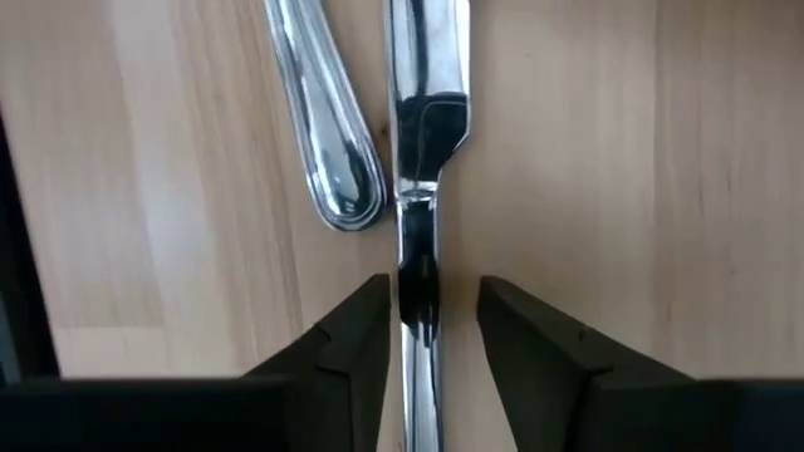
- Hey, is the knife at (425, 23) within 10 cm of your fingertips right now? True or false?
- true
